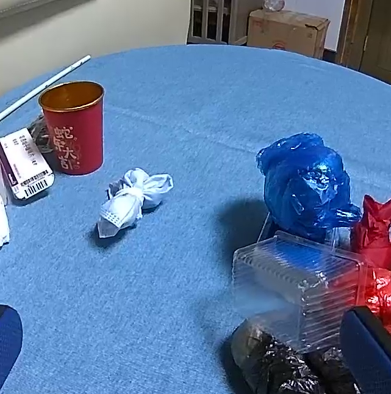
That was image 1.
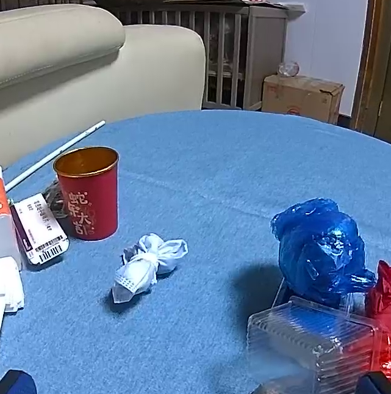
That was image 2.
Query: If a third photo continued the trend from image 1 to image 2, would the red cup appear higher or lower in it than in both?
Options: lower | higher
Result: lower
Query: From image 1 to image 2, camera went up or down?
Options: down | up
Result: up
